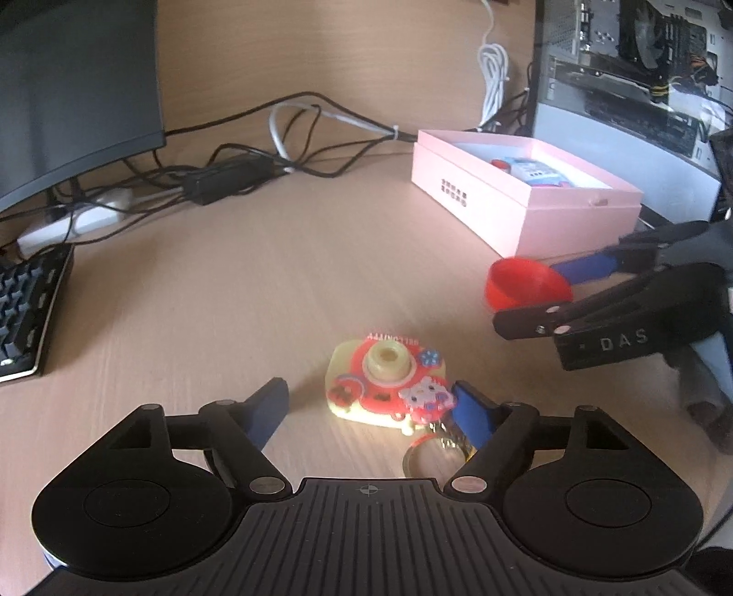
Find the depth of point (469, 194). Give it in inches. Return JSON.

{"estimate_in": 11.3}

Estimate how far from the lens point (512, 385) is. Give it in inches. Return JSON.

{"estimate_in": 6.5}

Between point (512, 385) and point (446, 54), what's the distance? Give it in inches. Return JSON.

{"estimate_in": 19.6}

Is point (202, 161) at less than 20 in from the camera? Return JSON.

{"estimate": true}

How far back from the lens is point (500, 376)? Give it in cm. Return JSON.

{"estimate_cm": 17.0}

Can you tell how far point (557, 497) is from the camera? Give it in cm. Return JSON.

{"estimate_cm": 5.1}

